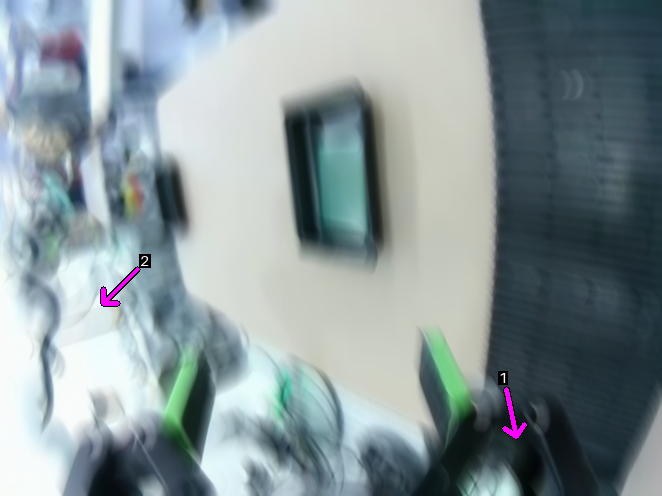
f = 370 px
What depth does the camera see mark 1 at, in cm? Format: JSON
{"value_cm": 8.5}

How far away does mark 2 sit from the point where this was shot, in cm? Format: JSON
{"value_cm": 242.2}

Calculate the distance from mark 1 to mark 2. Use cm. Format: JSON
{"value_cm": 293.1}

